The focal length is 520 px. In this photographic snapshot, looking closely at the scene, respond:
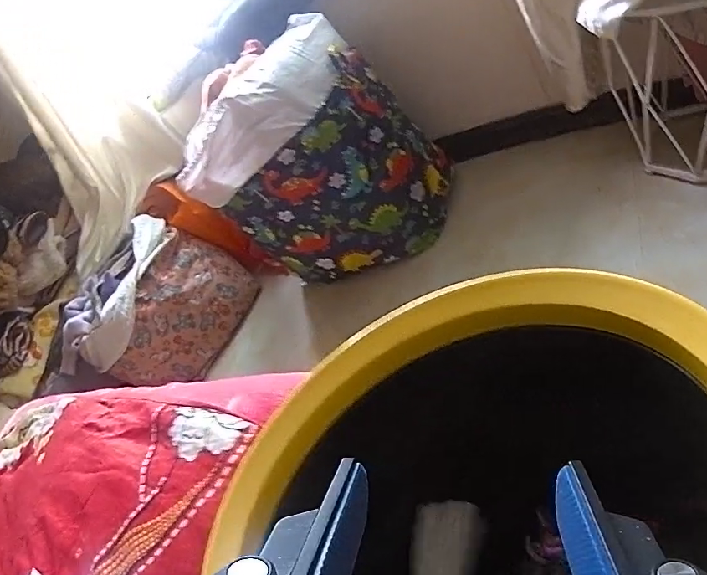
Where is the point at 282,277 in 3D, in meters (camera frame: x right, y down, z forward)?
(-0.228, -0.034, 1.631)

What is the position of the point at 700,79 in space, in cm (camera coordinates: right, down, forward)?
(60.0, -40.7, 72.3)

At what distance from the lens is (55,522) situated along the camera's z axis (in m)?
0.375

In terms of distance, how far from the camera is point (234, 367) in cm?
144.1

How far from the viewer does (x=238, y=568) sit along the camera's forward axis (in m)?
0.076

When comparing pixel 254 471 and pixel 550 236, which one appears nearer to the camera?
pixel 254 471

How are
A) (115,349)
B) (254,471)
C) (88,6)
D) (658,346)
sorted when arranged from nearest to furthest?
1. (658,346)
2. (254,471)
3. (115,349)
4. (88,6)

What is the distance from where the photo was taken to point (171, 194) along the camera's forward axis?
1.605 meters

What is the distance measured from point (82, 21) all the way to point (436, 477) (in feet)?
6.353

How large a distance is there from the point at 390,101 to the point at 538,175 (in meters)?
0.417

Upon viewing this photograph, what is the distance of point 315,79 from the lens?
1.058 metres

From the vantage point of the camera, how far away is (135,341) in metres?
1.380

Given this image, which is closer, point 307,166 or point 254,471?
point 254,471

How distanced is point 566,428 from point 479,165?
4.049 ft

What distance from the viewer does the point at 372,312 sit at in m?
1.231

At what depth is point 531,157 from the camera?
1.287m

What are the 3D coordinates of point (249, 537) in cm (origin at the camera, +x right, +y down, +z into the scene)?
(-5.8, 12.4, 23.7)

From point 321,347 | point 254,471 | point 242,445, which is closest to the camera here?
point 254,471

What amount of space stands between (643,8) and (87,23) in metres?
1.748

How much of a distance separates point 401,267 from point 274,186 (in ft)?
1.250

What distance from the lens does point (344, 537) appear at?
3.68 inches

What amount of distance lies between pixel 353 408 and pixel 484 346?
7.9 centimetres

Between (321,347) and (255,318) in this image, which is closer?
(321,347)
